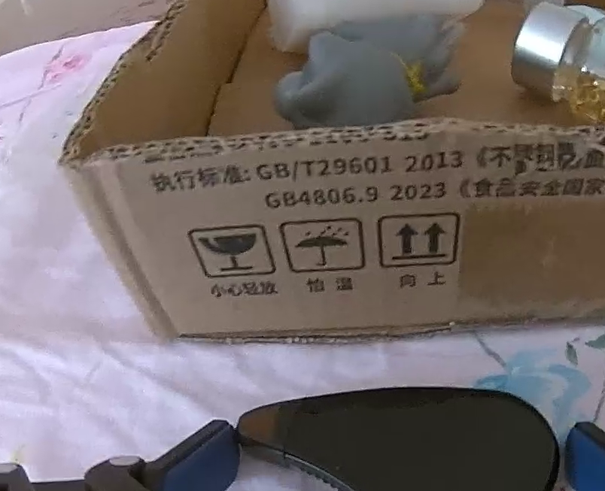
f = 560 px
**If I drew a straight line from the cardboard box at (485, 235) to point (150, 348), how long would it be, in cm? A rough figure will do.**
11 centimeters.

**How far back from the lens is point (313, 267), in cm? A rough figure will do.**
15 centimeters.

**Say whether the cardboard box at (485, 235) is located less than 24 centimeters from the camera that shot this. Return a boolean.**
True

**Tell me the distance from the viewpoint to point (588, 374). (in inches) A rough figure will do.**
6 inches.

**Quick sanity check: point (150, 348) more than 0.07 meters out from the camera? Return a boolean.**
True

